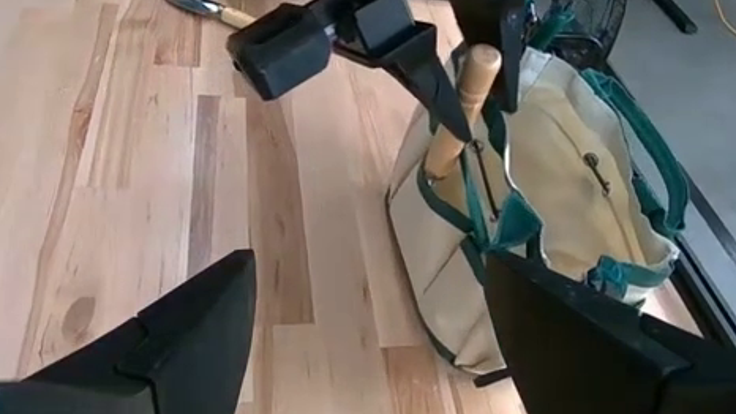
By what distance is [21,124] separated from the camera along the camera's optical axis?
39.1 cm

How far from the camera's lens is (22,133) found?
386 mm

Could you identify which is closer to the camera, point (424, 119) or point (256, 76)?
point (256, 76)

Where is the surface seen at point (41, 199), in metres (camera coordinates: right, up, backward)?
(-0.239, 0.005, -0.357)

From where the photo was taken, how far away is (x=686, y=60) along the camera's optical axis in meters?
2.621

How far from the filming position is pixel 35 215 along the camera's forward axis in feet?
1.141

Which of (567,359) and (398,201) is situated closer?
(567,359)

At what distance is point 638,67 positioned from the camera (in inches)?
97.24

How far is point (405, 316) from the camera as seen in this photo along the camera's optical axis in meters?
0.378

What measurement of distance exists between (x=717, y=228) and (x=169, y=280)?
81.17 inches

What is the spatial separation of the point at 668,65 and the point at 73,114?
110.34 inches

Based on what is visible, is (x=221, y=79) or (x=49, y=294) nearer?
(x=49, y=294)

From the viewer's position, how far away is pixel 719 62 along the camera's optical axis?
2684mm

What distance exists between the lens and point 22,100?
15.95 inches

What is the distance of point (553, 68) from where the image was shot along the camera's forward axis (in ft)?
1.147

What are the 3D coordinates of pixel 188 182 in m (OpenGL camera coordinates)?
(-0.144, 0.020, -0.400)

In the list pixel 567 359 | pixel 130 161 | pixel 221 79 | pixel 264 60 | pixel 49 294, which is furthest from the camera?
pixel 221 79

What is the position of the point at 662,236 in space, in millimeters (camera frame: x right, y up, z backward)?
(160, -16, -291)

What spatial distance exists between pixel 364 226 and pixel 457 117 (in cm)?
18.4

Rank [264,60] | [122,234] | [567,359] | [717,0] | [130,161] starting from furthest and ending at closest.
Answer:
[717,0]
[130,161]
[122,234]
[264,60]
[567,359]

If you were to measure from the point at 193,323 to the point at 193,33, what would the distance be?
0.507 metres

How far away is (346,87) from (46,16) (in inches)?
12.12

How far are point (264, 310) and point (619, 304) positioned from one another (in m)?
0.297
